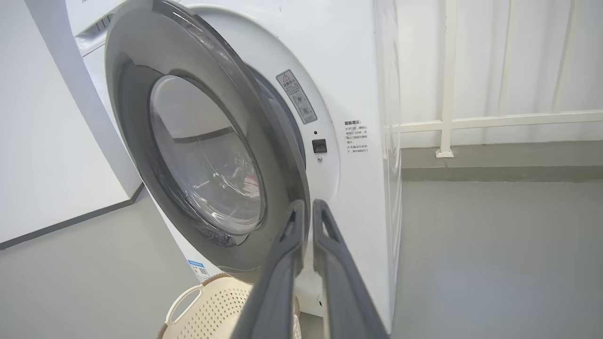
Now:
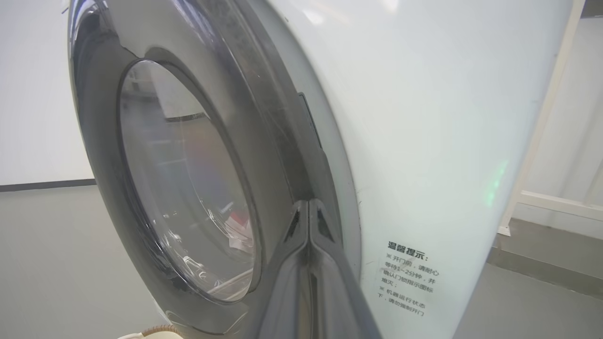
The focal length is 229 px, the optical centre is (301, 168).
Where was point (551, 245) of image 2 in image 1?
[485, 155]
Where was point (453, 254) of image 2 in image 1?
[367, 109]
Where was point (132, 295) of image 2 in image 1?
[176, 277]
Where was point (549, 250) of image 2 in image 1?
[483, 159]
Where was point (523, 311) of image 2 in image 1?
[472, 203]
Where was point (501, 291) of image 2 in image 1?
[454, 194]
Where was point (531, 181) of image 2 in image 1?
[457, 111]
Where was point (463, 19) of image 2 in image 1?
[348, 30]
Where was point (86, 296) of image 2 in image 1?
[136, 290]
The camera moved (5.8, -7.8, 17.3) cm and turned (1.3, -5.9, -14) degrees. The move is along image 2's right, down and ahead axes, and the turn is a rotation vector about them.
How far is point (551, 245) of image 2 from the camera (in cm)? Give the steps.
Match in image 1: (485, 155)
Lens distortion: too large to triangulate
Estimated depth ≈ 68.0 cm
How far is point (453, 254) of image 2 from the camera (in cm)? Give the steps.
Match in image 1: (367, 109)
Lens distortion: small
Without the rotation = (367, 109) rotated by (-1.3, 5.9, 14) degrees = (405, 133)
Disparity in y = 133 - 254 = -121 px
Pixels from centre = 133 - 168 = -35 px
Depth = (focal length · move down - pixels from centre · move ahead) / disparity = (229 · (-7.8) - (-35) · 17.3) / (-121) = (-1786.2 - (-605.5)) / (-121) = -1180.7 / (-121) = 9.8 cm
